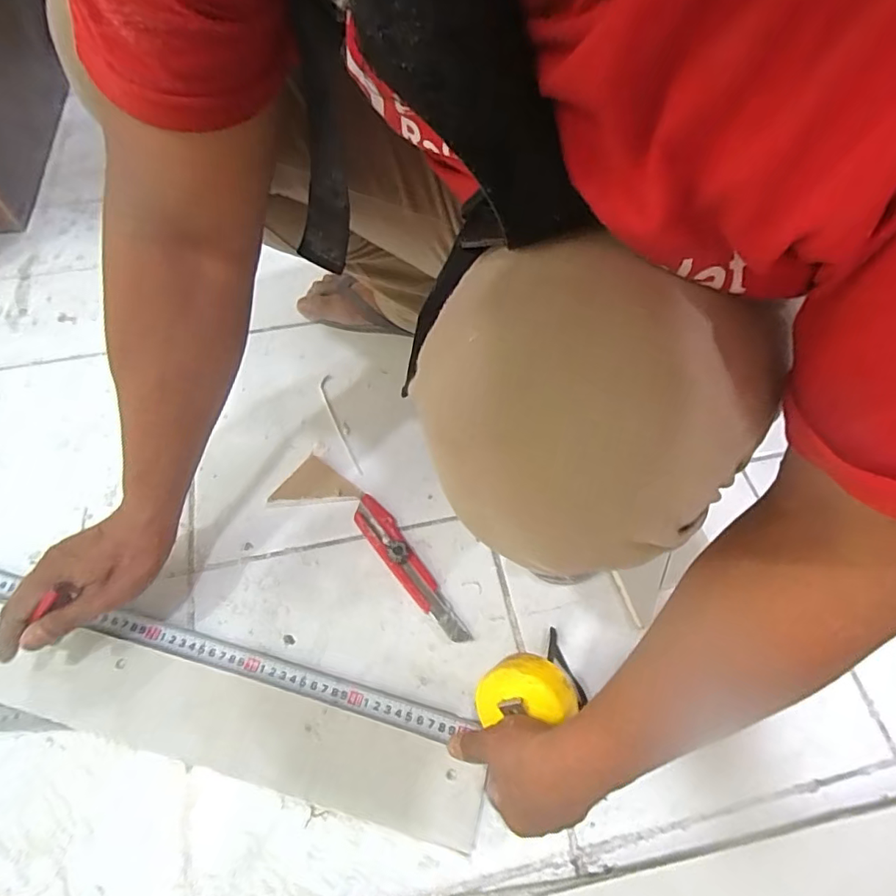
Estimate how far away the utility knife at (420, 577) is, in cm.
52.1
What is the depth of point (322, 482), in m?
0.549
